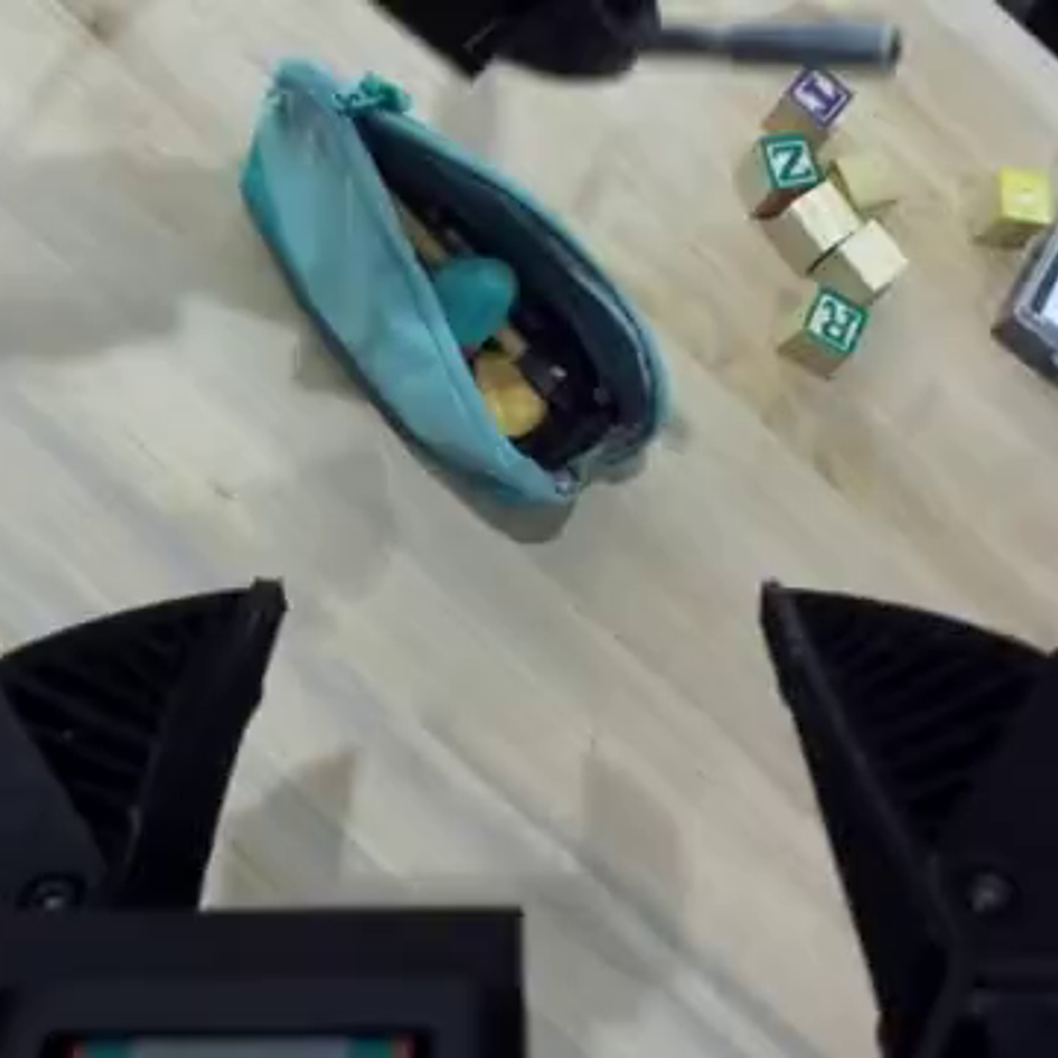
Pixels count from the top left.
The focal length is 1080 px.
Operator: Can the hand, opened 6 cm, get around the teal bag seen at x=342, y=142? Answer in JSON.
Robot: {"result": false}
